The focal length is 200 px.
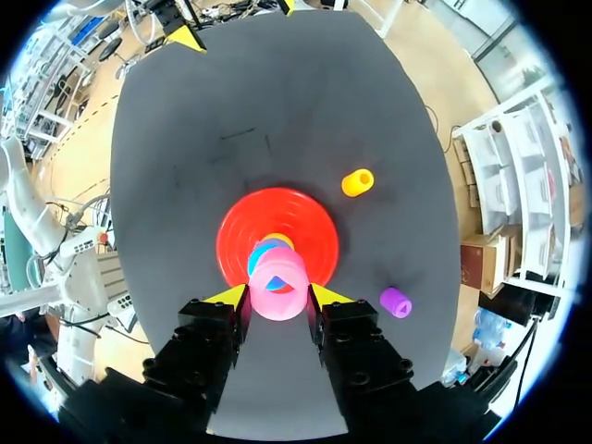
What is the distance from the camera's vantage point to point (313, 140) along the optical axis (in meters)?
0.277

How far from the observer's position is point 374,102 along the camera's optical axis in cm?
27.3

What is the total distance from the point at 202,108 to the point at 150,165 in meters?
0.138

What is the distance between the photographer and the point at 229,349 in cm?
6.8

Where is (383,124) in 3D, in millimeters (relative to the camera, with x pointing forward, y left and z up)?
(272, -165, 154)

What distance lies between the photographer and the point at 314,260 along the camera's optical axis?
25.6 centimetres

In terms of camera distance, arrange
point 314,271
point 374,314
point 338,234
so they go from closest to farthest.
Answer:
point 374,314 < point 314,271 < point 338,234

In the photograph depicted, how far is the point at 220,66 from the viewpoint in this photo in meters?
0.281

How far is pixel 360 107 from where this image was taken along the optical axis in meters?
0.274

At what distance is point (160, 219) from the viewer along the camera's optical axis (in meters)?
0.284

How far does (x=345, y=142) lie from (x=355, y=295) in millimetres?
237

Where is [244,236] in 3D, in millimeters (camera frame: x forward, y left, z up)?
(257, 54, -27)

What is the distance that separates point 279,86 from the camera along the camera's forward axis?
27.8cm

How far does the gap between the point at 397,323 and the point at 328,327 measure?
1.008 ft

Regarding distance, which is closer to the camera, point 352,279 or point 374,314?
point 374,314

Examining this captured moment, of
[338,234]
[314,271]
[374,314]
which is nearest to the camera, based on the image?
[374,314]

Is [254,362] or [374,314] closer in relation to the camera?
[374,314]

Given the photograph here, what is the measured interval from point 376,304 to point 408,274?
0.074 m

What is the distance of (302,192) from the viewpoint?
27.7cm

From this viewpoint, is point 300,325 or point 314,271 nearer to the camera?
point 314,271

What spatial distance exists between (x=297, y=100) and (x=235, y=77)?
0.127m

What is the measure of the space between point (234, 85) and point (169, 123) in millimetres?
136

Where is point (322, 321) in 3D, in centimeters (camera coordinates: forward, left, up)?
(7.8, -1.7, -4.7)
